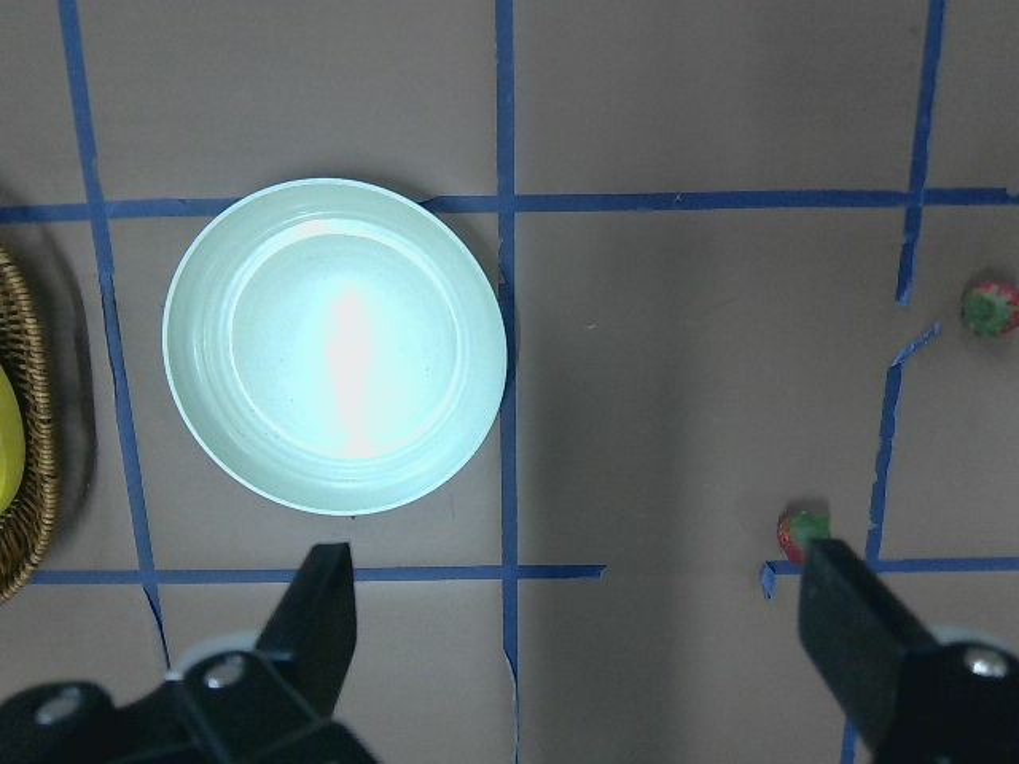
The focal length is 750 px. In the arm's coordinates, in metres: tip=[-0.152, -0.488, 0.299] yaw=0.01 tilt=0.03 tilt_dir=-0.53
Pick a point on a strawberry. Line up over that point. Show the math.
Strawberry: pixel (992, 301)
Where the gripper would land: (540, 334)
Offset right in the picture ~ 0.258 m
Offset up in the picture ~ 0.017 m
Picture right, in the arm's axes = (cos(yaw), sin(yaw)) = (cos(0.01), sin(0.01)) = (1.000, 0.010)
Picture up, in the arm's axes = (-sin(yaw), cos(yaw)) = (-0.010, 1.000)
Move = offset right * picture right + offset up * picture up = 0.258 * (1.000, 0.010) + 0.017 * (-0.010, 1.000) = (0.258, 0.020) m
Target = tip + move = (-0.152, -0.488) + (0.258, 0.020) = (0.106, -0.468) m
Length of the move = sqrt(0.258**2 + 0.020**2) = 0.259 m
Lined up to begin with (within 0.02 m)? 0.259 >= 0.02, so no
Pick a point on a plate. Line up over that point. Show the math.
Plate: pixel (335, 338)
Where the gripper would land: (540, 334)
Offset right in the picture ~ -0.123 m
Offset up in the picture ~ 0.001 m
Picture right, in the arm's axes = (cos(yaw), sin(yaw)) = (cos(0.01), sin(0.01)) = (1.000, 0.010)
Picture up, in the arm's axes = (-sin(yaw), cos(yaw)) = (-0.010, 1.000)
Move = offset right * picture right + offset up * picture up = -0.123 * (1.000, 0.010) + 0.001 * (-0.010, 1.000) = (-0.123, 0.000) m
Target = tip + move = (-0.152, -0.488) + (-0.123, 0.000) = (-0.275, -0.488) m
Length of the move = sqrt((-0.123)**2 + 0.000**2) = 0.123 m
Lined up to begin with (within 0.02 m)? 0.123 >= 0.02, so no
